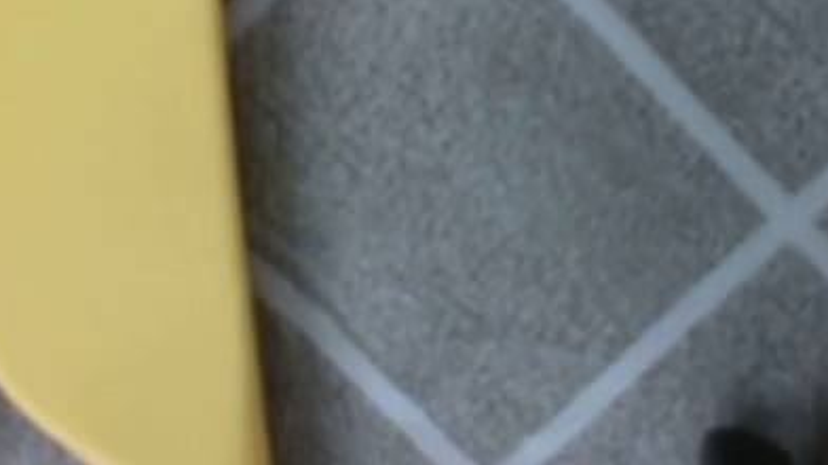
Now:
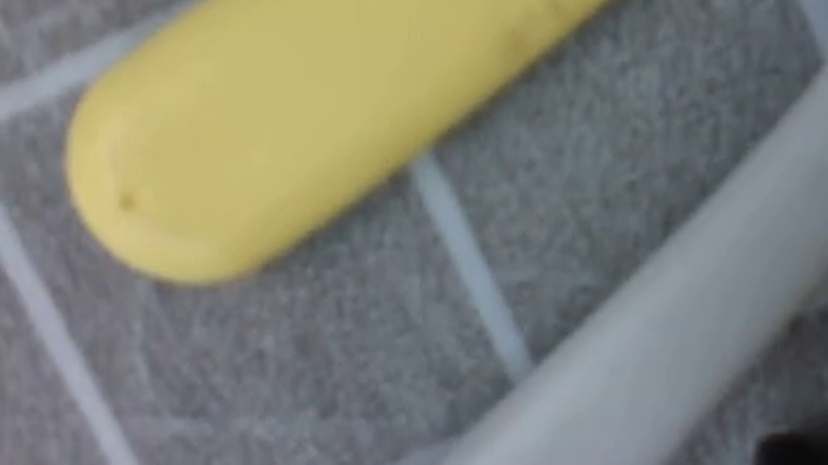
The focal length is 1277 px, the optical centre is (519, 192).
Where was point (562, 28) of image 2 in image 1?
out of view
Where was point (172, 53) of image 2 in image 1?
out of view
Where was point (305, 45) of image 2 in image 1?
out of view
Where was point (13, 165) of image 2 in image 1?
out of view
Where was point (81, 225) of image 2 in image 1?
out of view
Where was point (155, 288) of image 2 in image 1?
out of view
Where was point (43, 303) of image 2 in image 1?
out of view
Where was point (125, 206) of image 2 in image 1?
out of view
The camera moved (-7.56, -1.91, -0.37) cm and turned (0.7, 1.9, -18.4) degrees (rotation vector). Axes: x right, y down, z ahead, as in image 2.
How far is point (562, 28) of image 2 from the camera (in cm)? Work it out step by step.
Match in image 1: out of view, so can't triangulate
Estimated depth ≈ 11.1 cm
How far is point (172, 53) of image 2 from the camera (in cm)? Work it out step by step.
Match in image 1: out of view, so can't triangulate
Estimated depth ≈ 10.8 cm
